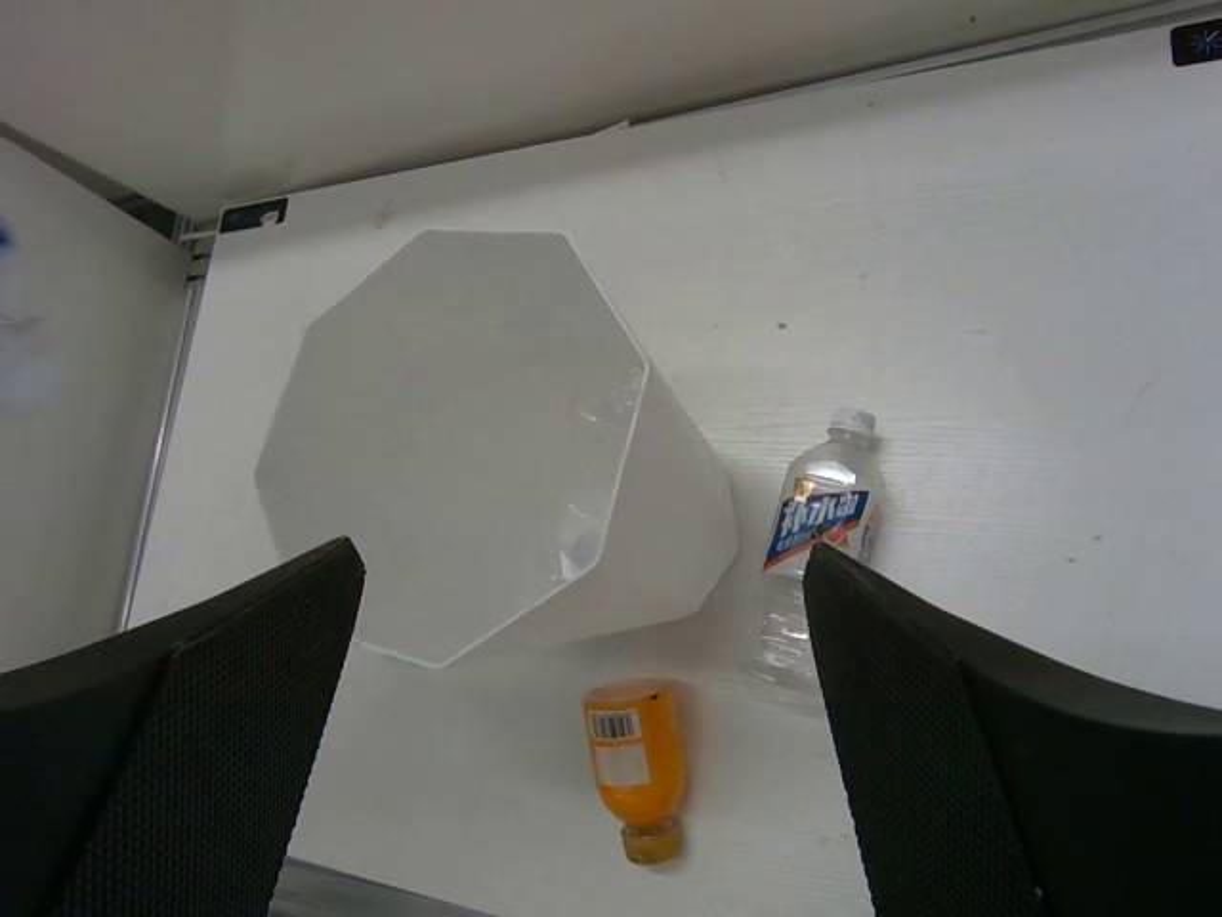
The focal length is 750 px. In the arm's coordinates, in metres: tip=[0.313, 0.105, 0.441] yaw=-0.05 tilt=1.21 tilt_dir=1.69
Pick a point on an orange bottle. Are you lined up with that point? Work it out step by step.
Orange bottle: pixel (634, 734)
Going straight down, the gripper lands at: (847, 650)
Offset right in the image ~ -0.134 m
Offset up in the image ~ -0.058 m
Image right, in the arm's axes = (cos(yaw), sin(yaw)) = (cos(-0.05), sin(-0.05)) = (0.999, -0.050)
Image up, in the arm's axes = (-sin(yaw), cos(yaw)) = (0.050, 0.999)
Move = offset right * image right + offset up * image up = -0.134 * (0.999, -0.050) + (-0.058) * (0.050, 0.999) = (-0.137, -0.051) m
Target = tip + move = (0.313, 0.105) + (-0.137, -0.051) = (0.176, 0.054) m
Distance to move = sqrt((-0.137)**2 + (-0.051)**2) = 0.146 m
Lined up (within 0.02 m)? 0.146 >= 0.02, so no
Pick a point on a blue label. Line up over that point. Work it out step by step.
Blue label: pixel (812, 516)
Going straight down, the gripper lands at: (847, 650)
Offset right in the image ~ -0.009 m
Offset up in the image ~ 0.084 m
Image right, in the arm's axes = (cos(yaw), sin(yaw)) = (cos(-0.05), sin(-0.05)) = (0.999, -0.050)
Image up, in the arm's axes = (-sin(yaw), cos(yaw)) = (0.050, 0.999)
Move = offset right * image right + offset up * image up = -0.009 * (0.999, -0.050) + 0.084 * (0.050, 0.999) = (-0.005, 0.084) m
Target = tip + move = (0.313, 0.105) + (-0.005, 0.084) = (0.308, 0.189) m
Distance to move = sqrt((-0.005)**2 + 0.084**2) = 0.084 m
Already lined up (within 0.02 m)? 0.084 >= 0.02, so no
